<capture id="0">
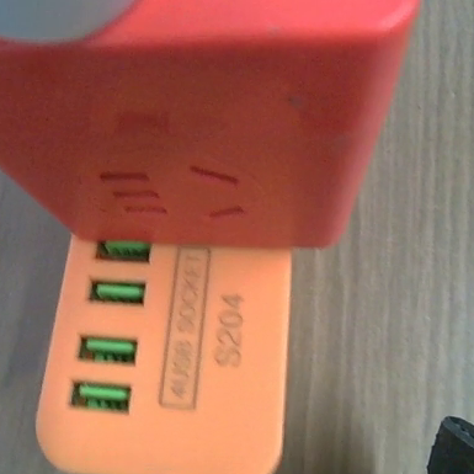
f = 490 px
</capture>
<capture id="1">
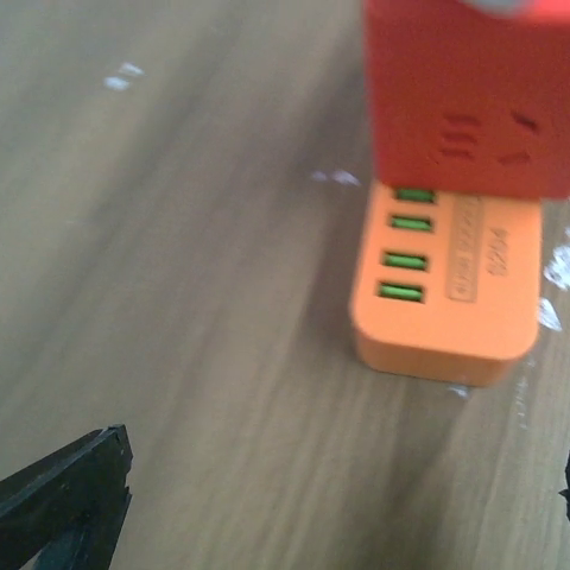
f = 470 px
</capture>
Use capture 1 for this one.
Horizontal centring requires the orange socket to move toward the left.
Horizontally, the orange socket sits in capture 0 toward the left.
